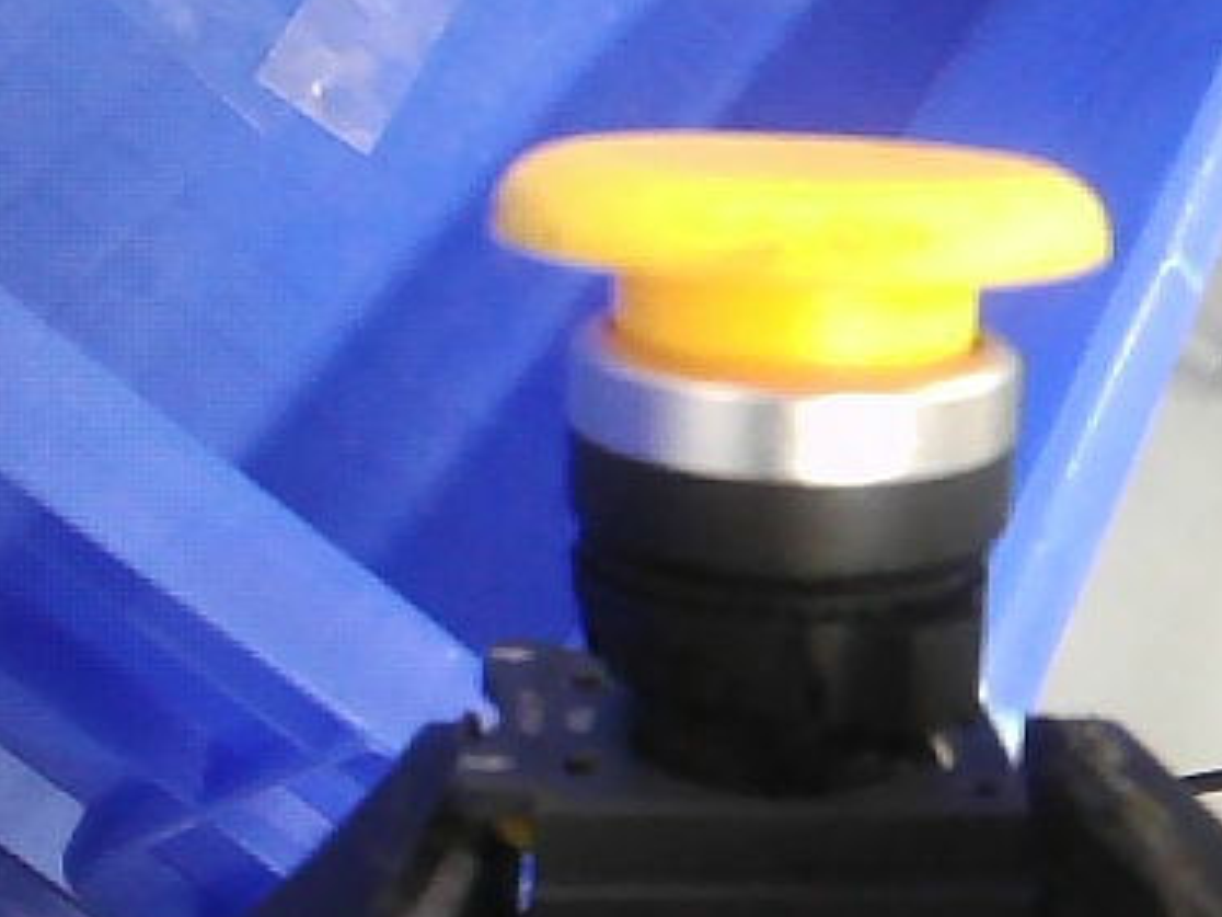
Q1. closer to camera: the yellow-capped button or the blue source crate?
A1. In the comparison between the yellow-capped button and the blue source crate, the closer to the camera is the yellow-capped button.

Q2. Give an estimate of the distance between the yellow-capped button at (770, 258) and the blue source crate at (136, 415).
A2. The segment joining the yellow-capped button at (770, 258) and the blue source crate at (136, 415) has a length of 9.4 cm.

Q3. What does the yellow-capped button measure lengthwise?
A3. In real life, the yellow-capped button is about 3.7 cm long.

